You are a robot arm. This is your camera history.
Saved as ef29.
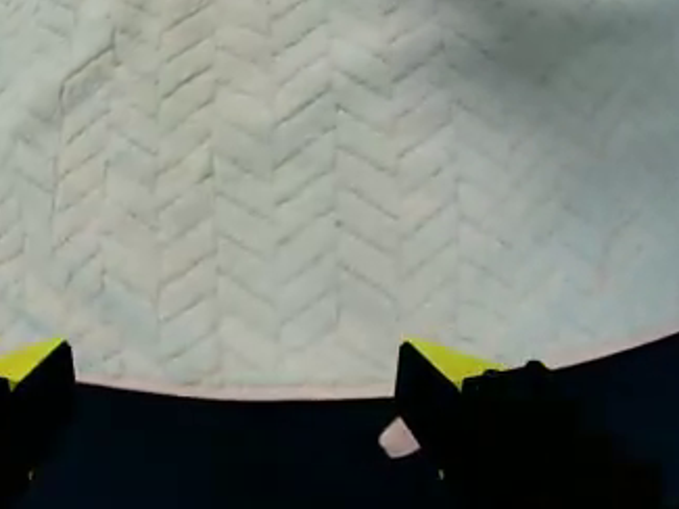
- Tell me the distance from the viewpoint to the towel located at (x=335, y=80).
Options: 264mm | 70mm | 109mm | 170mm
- 170mm
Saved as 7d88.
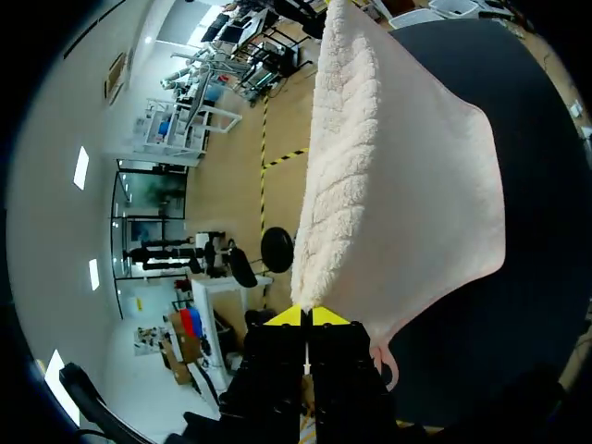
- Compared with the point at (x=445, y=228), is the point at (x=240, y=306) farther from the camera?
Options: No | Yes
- Yes
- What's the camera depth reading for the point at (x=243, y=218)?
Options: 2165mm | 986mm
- 2165mm
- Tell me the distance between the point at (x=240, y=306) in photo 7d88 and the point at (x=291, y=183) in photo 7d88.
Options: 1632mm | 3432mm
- 1632mm
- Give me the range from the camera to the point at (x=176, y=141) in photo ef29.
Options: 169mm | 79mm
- 169mm
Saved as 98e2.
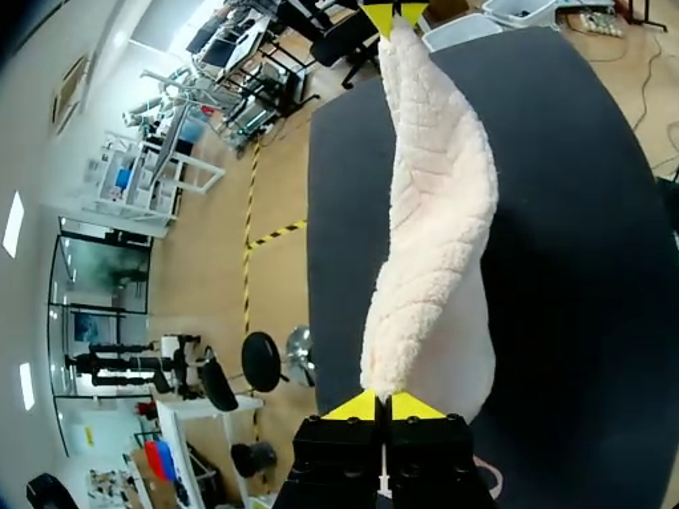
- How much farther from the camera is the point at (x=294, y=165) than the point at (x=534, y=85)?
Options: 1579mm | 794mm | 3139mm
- 1579mm
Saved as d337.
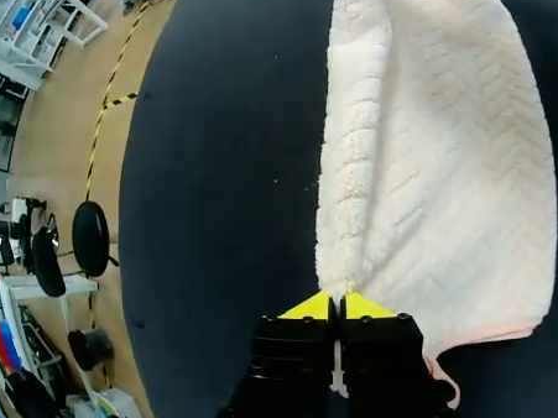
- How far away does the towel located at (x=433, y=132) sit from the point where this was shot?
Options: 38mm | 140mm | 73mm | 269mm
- 140mm
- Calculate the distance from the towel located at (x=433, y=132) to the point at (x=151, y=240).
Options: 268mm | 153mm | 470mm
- 268mm
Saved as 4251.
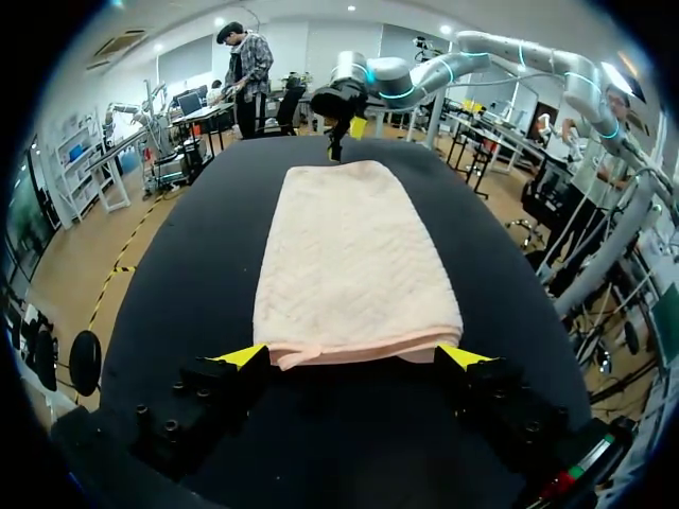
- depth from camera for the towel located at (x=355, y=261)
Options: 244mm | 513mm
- 244mm
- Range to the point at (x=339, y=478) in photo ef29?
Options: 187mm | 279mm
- 187mm
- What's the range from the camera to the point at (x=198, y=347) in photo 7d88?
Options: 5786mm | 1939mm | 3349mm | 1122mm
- 1939mm
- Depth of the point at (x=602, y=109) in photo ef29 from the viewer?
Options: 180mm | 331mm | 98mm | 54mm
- 180mm
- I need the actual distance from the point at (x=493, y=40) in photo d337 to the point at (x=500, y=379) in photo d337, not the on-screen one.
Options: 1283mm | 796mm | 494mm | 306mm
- 306mm
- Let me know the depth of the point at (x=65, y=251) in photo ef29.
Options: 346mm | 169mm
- 169mm
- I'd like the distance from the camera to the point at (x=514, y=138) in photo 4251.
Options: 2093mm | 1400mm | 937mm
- 2093mm
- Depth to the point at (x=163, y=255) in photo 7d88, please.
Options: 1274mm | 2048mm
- 2048mm
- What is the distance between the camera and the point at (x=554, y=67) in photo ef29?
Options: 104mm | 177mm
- 177mm
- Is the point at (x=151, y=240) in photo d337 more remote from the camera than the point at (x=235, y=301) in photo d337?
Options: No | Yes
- Yes
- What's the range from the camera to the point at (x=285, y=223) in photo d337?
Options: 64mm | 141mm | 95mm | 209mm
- 209mm
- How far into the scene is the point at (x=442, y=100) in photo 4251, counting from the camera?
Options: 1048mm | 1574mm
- 1574mm
